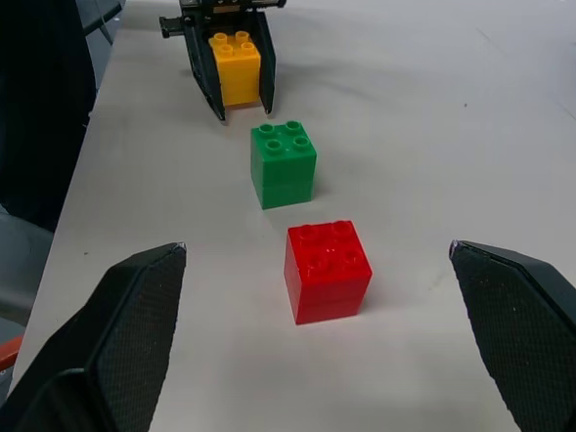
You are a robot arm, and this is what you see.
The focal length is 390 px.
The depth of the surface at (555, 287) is 0.071 m.
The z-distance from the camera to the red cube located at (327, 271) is 0.151 m.
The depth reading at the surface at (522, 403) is 0.074 m.
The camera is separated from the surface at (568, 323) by 0.064 m.
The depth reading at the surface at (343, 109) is 0.288 m.
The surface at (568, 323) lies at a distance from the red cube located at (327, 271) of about 0.092 m.
